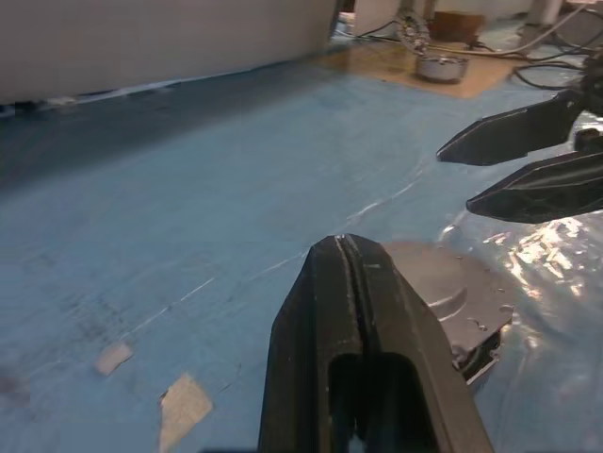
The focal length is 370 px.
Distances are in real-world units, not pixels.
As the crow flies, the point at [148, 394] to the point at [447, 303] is 0.14 meters.
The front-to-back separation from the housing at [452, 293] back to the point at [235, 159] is 0.24 meters.
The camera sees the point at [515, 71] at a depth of 0.74 meters.
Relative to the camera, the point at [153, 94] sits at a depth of 0.58 meters.
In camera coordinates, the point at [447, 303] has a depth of 0.15 meters.
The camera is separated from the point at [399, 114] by 0.52 meters.
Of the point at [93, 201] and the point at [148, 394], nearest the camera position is the point at [148, 394].
